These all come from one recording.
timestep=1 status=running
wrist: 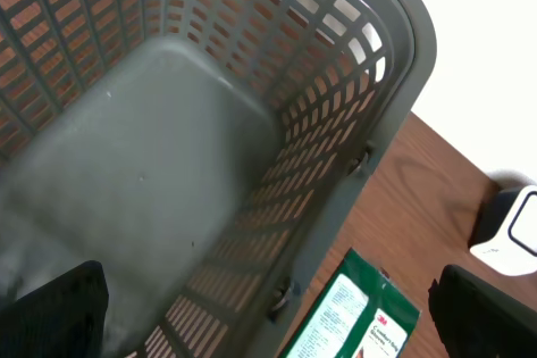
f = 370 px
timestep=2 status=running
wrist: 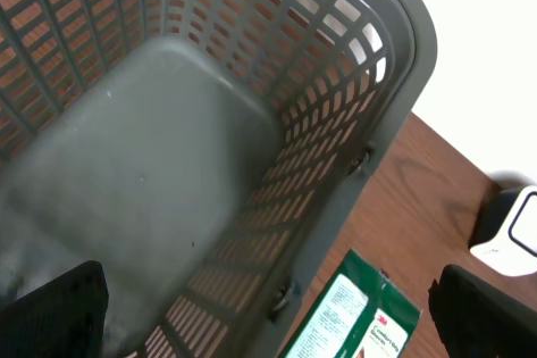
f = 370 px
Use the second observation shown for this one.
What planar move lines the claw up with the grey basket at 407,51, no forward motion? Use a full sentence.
To center the grey basket at 407,51 on the tool axis, the gripper moves 10.1 centimetres right and 1.9 centimetres up.

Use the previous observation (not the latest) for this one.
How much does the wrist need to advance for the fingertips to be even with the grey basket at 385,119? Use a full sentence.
Measured along the approach axis, the fingertips are short of the grey basket at 385,119 by 16.4 centimetres.

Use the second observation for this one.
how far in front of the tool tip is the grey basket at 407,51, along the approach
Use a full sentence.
Ignoring sideways offset, the grey basket at 407,51 is ahead of the fingertips along the tool axis by 21.4 centimetres.

